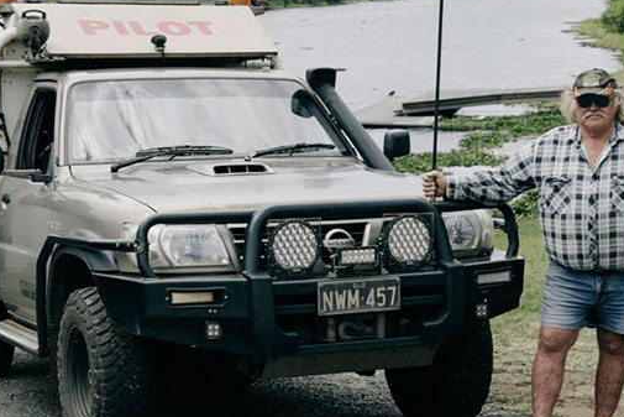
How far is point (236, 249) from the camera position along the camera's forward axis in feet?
20.6

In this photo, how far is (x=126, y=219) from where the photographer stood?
6380mm

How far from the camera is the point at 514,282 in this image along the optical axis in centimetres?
679

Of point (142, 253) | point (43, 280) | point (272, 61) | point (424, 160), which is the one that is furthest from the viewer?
point (424, 160)

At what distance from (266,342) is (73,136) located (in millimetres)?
2160

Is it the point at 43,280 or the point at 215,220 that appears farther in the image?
the point at 43,280

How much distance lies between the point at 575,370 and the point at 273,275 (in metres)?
3.20

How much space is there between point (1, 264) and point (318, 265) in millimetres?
2845

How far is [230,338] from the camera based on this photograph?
6.18m

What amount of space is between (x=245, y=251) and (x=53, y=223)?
1.59 meters

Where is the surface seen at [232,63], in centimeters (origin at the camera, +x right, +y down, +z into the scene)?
(-53, -96, 937)

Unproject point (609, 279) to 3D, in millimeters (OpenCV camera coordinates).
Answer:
(1345, 318, 6312)

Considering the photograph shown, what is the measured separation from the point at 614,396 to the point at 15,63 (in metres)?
4.22

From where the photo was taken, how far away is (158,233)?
6.22 meters

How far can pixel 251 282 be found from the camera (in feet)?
19.9

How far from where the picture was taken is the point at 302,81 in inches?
334

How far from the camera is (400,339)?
640 cm

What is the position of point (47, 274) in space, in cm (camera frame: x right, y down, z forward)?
(-137, 34, 726)

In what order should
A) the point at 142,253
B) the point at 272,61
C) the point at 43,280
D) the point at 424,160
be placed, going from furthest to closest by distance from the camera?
the point at 424,160 > the point at 272,61 > the point at 43,280 > the point at 142,253

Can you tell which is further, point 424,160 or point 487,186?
point 424,160

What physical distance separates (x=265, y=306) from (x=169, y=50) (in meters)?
3.10

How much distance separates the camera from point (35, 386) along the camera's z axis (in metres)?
9.01
